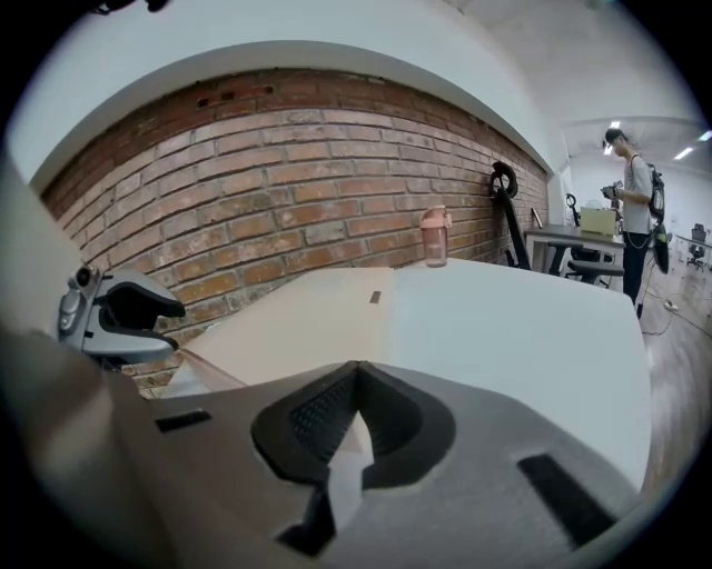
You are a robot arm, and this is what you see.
Prompt: From the camera's point of view, which is nearer: pixel [336, 431] or pixel [460, 191]?
Options: pixel [460, 191] | pixel [336, 431]
Response: pixel [336, 431]

Prompt: Which is closer to the camera if you compare pixel [471, 157] and pixel [282, 160]?
Options: pixel [471, 157] | pixel [282, 160]
Response: pixel [282, 160]

Prompt: What's the depth of pixel [501, 292] in this frame?
Options: 16.8 centimetres | 26.8 centimetres | 42.6 centimetres
Response: 26.8 centimetres

Prompt: Please give distance of pixel [471, 157] from pixel [282, 160].
Options: 185.1 centimetres | 125.1 centimetres | 84.6 centimetres | 57.2 centimetres
Response: 84.6 centimetres

Prompt: Who's farther from the camera here, pixel [454, 170] or pixel [397, 400]?
Options: pixel [397, 400] | pixel [454, 170]
Response: pixel [454, 170]

